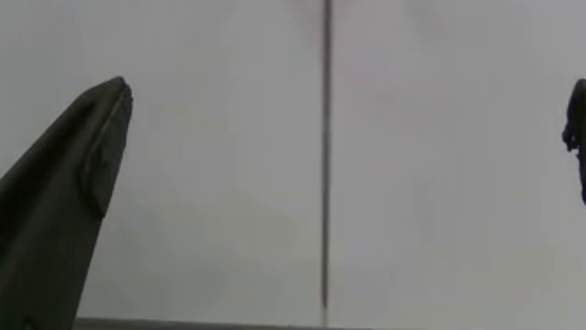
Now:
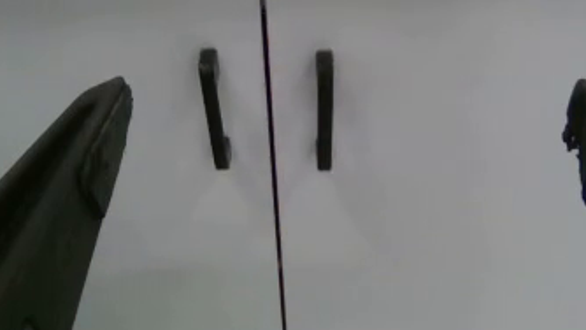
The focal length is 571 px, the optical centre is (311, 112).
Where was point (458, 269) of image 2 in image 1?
[539, 137]
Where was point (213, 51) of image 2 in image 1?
out of view
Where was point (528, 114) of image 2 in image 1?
out of view
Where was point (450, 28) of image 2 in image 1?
out of view
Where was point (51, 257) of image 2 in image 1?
on the gripper
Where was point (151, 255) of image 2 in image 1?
[177, 91]
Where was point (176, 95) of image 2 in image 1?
out of view
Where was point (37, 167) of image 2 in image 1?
on the gripper
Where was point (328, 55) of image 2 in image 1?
out of view
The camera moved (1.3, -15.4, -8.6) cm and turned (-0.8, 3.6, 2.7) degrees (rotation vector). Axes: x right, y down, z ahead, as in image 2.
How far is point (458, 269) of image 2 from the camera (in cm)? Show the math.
Same point in image 1: (539, 137)
Lens distortion: small
Corrected for the turn = (539, 137) rotated by (0.8, -3.6, -2.7) degrees = (499, 119)
Disparity in y = 119 - 269 = -150 px
Pixels from centre = 119 - 112 = 7 px
Depth = (focal length * move down - pixels from centre * move ahead) / disparity = (571 * (-15.4) - 7 * (-8.6)) / (-150) = (-8793.4 - (-60.2)) / (-150) = -8733.2 / (-150) = 58.2 cm
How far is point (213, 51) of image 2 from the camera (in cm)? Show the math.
Same point in image 1: out of view, so can't triangulate
Depth: about 38.4 cm
